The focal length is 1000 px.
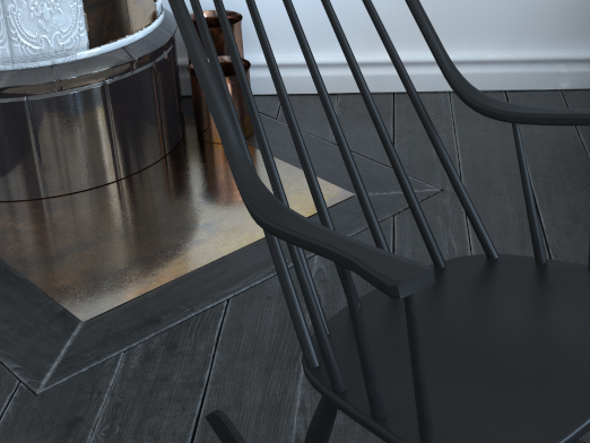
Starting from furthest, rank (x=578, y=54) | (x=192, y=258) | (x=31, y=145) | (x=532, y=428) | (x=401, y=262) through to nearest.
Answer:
(x=578, y=54)
(x=31, y=145)
(x=192, y=258)
(x=532, y=428)
(x=401, y=262)

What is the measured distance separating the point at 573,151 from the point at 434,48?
4.11 ft

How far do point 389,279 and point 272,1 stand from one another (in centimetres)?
215

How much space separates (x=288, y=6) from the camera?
145 centimetres

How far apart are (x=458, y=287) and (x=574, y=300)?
7.0 inches

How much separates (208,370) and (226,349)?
66 mm

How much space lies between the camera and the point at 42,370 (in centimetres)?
195

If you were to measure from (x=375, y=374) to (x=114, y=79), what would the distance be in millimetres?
1546

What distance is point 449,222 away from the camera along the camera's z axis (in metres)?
2.33

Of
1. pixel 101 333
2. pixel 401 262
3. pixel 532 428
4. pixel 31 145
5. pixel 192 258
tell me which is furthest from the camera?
pixel 31 145

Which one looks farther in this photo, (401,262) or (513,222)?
(513,222)

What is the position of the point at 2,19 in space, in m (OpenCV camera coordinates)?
(-0.67, -0.47, 2.36)

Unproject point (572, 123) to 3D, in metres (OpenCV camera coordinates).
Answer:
(0.39, -0.14, 1.37)

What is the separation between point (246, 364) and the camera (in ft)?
6.27

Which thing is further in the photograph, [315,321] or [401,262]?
[315,321]

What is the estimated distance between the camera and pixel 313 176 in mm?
1446

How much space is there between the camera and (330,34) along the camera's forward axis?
300 cm

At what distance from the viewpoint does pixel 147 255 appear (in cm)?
228

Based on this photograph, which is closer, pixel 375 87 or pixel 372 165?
pixel 372 165

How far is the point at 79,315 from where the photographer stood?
2.09 meters

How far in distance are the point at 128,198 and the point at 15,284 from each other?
410mm

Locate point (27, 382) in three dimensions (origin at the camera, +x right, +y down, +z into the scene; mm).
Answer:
(-483, 291, 1916)

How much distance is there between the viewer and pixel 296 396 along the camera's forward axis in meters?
1.82
